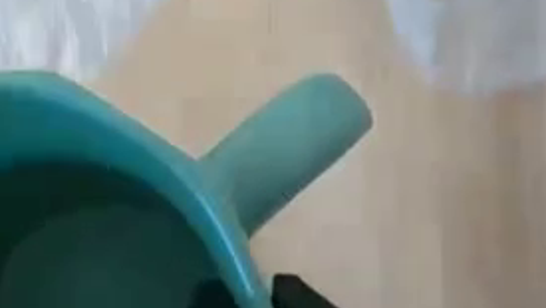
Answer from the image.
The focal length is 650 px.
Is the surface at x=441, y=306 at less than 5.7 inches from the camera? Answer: no
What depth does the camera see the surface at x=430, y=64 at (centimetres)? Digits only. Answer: 23.5
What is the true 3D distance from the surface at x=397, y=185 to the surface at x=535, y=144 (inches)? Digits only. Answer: 1.9
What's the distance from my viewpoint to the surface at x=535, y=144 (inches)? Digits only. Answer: 9.0
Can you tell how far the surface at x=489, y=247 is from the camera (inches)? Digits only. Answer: 8.6
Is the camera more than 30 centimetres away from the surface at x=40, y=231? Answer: no
